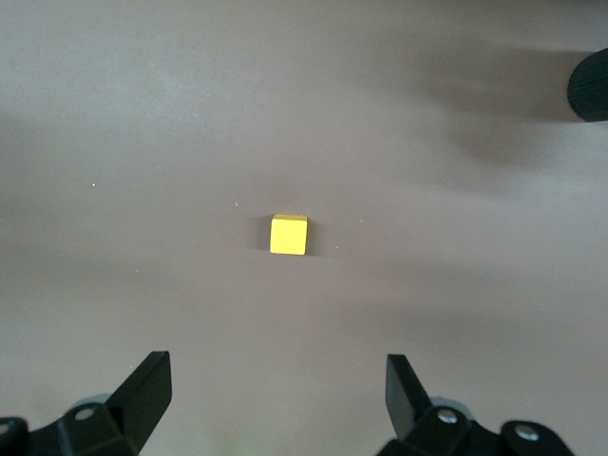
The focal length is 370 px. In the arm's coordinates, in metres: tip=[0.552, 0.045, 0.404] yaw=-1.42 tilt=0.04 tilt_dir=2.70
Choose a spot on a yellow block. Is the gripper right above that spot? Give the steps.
Yellow block: pixel (288, 230)
Going straight down, the gripper lands at: (302, 233)
Offset right in the picture ≈ -0.020 m
Offset up in the picture ≈ 0.004 m
Picture right, in the arm's axes = (cos(yaw), sin(yaw)) = (cos(-1.42), sin(-1.42)) = (0.150, -0.989)
Picture up, in the arm's axes = (-sin(yaw), cos(yaw)) = (0.989, 0.150)
Move = offset right × picture right + offset up × picture up = -0.020 × (0.150, -0.989) + 0.004 × (0.989, 0.150) = (0.001, 0.020) m
Target = tip + move = (0.552, 0.045) + (0.001, 0.020) = (0.553, 0.065) m
Distance to move = √(0.001² + 0.020²) = 0.02002 m
Lined up (within 0.02 m)? 0.02002 ≥ 0.02, so no
